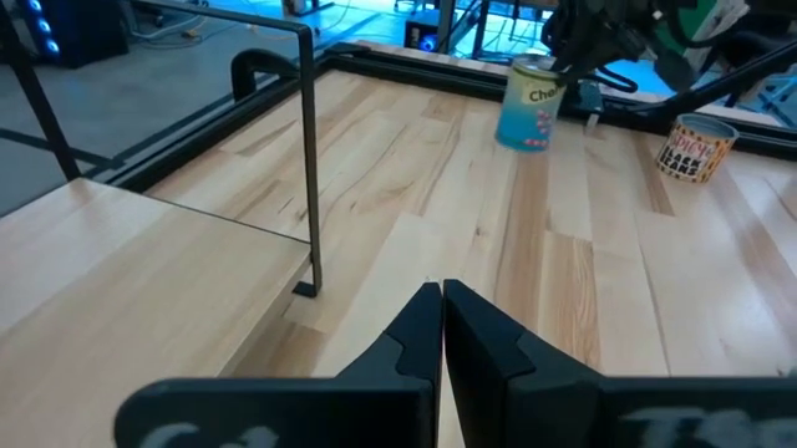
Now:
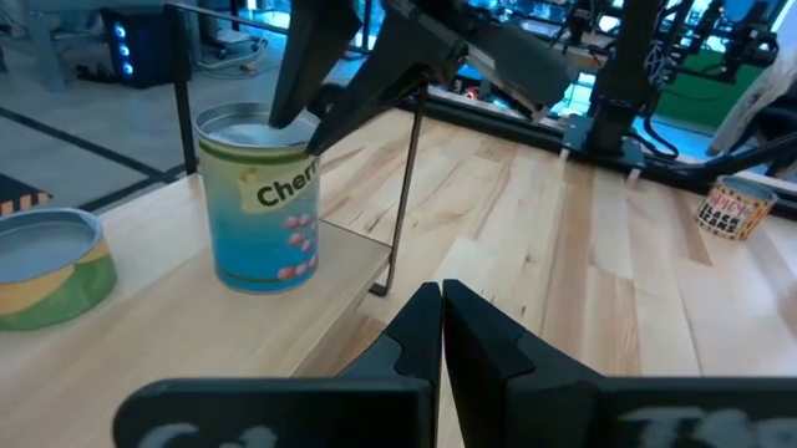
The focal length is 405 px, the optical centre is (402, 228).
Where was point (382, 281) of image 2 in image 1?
[309, 281]
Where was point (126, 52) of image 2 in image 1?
[47, 28]
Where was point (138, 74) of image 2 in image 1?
[65, 51]
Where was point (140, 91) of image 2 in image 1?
[71, 71]
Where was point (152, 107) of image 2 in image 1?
[88, 87]
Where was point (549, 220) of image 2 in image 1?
[502, 183]
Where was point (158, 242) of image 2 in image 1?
[22, 274]
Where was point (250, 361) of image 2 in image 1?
hidden
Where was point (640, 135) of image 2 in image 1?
[599, 75]
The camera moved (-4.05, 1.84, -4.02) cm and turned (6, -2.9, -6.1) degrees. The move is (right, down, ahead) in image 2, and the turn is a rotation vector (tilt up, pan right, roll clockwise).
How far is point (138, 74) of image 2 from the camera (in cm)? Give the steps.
In image 1: (65, 51)
Lens distortion: small
Corrected for the turn = (65, 51) rotated by (-6, 2.9, 6.1) degrees = (128, 74)
Disparity in x = 128 − 138 = -10 px
Pixels from centre = 128 − 402 = -274 px
Depth = (focal length × move right − pixels from centre × move ahead) / disparity = (405 × (-4.05) − (-274) × (-4.02)) / (-10) = (-1640.25 − 1101.48) / (-10) = -2741.73 / (-10) = 274.2 cm
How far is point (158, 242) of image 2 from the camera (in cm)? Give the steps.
In image 1: (22, 274)
Lens distortion: small
Corrected for the turn = (22, 274) rotated by (-6, 2.9, 6.1) degrees = (50, 276)
Disparity in x = 50 − 158 = -108 px
Pixels from centre = 50 − 402 = -352 px
Depth = (focal length × move right − pixels from centre × move ahead) / disparity = (405 × (-4.05) − (-352) × (-4.02)) / (-108) = (-1640.25 − 1415.04) / (-108) = -3055.29 / (-108) = 28.3 cm
